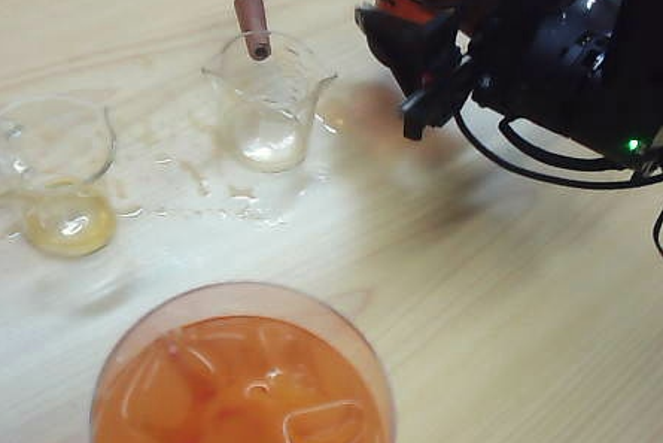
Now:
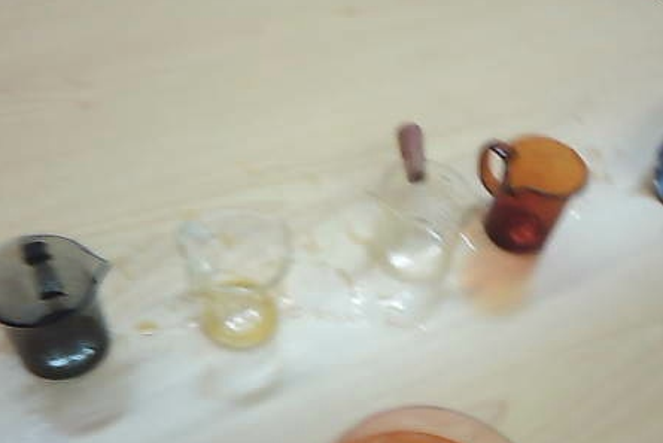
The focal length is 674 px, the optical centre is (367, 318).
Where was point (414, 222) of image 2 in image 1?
[264, 104]
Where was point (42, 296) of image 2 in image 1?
out of view
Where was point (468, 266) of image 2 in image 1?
[329, 148]
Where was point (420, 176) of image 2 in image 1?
[264, 51]
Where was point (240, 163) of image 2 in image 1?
[54, 45]
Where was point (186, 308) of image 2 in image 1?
[4, 216]
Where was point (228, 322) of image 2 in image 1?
[56, 229]
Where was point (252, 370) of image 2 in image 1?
[91, 279]
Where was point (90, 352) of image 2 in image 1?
out of view
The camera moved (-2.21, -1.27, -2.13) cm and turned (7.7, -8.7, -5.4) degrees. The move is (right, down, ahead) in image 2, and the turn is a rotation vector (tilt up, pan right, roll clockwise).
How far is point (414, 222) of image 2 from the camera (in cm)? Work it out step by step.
In image 1: (264, 104)
Lens distortion: small
With the camera's turn undone = (264, 104) rotated by (-7.7, 8.7, 5.4) degrees = (384, 198)
Parallax in x = 384 - 414 = -30 px
Pixels from centre = 384 - 367 = 17 px
Depth = (focal length * move right - pixels from centre * move ahead) / parallax = (674 * (-2.21) - 17 * (-2.13)) / (-30) = (-1489.54 - (-36.21)) / (-30) = -1453.33 / (-30) = 48.4 cm
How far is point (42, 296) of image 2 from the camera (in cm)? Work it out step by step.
In image 1: out of view, so can't triangulate
Depth by eye ~ 39.1 cm
